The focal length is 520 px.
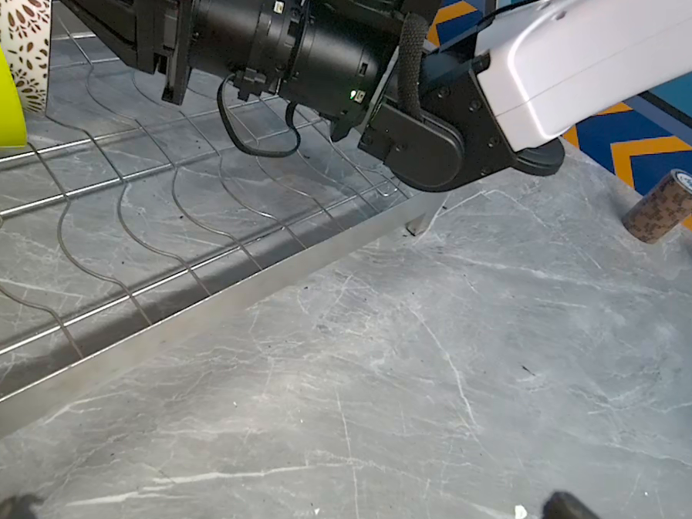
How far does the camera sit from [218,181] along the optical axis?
41.0 centimetres

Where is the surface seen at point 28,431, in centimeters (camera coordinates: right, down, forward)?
(-16.0, 8.0, 24.9)

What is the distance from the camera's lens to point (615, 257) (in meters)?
0.542

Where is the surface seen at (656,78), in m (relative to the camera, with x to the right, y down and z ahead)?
(0.144, -0.080, 0.255)

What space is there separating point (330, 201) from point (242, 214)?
0.273 ft

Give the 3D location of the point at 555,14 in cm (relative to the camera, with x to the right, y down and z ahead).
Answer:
(10.1, -11.2, 25.8)

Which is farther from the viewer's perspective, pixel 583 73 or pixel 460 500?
pixel 460 500

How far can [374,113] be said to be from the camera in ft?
0.954

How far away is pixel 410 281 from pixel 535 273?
5.21 inches

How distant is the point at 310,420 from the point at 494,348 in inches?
6.32

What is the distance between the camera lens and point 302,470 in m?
0.290

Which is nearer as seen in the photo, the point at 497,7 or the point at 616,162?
the point at 497,7

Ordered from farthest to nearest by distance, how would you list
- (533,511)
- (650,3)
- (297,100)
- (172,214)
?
(172,214), (533,511), (297,100), (650,3)

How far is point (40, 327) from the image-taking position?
28.4 cm

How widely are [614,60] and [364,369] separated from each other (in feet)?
0.704

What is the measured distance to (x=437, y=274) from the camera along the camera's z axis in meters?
0.432

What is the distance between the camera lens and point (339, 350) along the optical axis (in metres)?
0.350

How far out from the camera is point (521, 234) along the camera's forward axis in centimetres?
51.2

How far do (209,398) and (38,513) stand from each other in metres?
0.096

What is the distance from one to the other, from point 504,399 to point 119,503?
0.828ft

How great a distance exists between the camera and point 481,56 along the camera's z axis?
27.2cm

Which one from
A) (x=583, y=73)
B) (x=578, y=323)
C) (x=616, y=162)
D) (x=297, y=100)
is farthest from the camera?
(x=616, y=162)

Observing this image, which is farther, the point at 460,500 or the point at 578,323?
the point at 578,323
